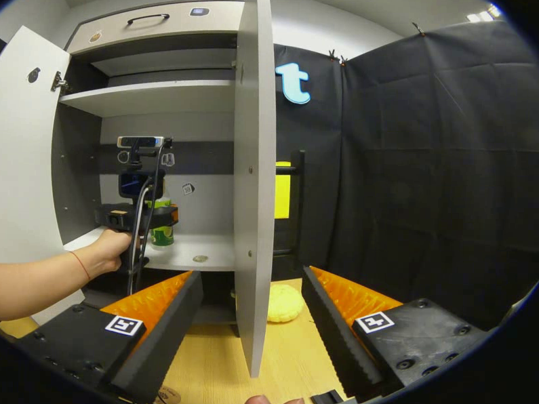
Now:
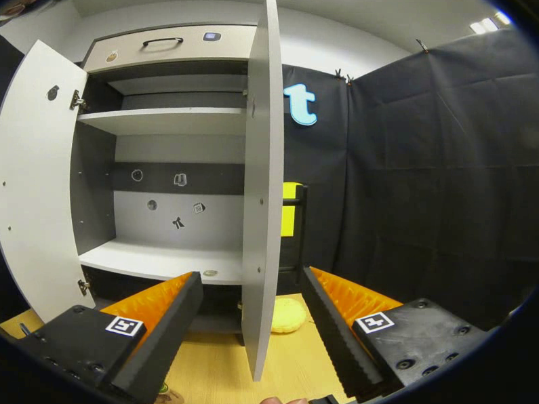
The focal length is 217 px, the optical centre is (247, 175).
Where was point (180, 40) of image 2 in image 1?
[166, 16]
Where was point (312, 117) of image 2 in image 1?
[306, 96]
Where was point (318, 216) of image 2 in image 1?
[313, 197]
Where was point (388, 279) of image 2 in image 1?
[386, 264]
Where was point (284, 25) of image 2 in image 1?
[275, 4]
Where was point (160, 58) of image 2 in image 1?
[144, 34]
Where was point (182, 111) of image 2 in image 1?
[166, 85]
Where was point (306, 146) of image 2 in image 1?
[299, 125]
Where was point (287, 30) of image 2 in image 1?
[279, 11]
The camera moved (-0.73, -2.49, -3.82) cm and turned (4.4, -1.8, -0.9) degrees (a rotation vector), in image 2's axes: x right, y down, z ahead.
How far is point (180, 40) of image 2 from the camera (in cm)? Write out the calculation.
Match in image 1: (166, 16)
Lens distortion: too large to triangulate
Depth ≈ 45.8 cm
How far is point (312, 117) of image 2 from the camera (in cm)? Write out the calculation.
Match in image 1: (306, 96)
Lens distortion: too large to triangulate
Depth ≈ 113.9 cm
